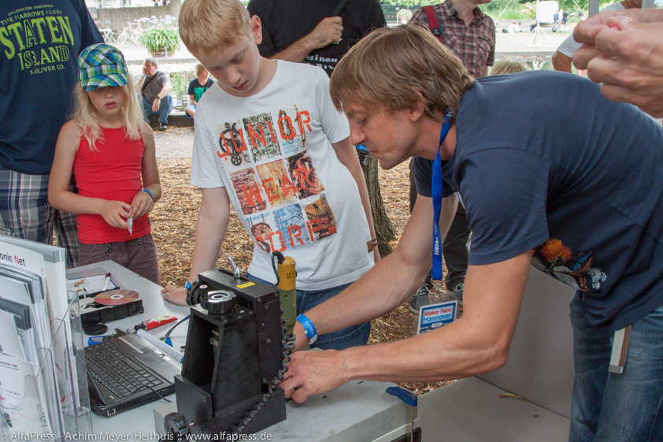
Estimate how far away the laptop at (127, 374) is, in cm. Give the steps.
Edge pixels: (89, 393), (181, 363)
Actual span ≈ 25.2 cm
Span in pixels = √((181 - 89)² + (393 - 363)²) = 97 px
Focal length ≈ 510 px
Distance = focal length × actual span / span in pixels = 510 × 25.2 / 97 = 132.5 cm
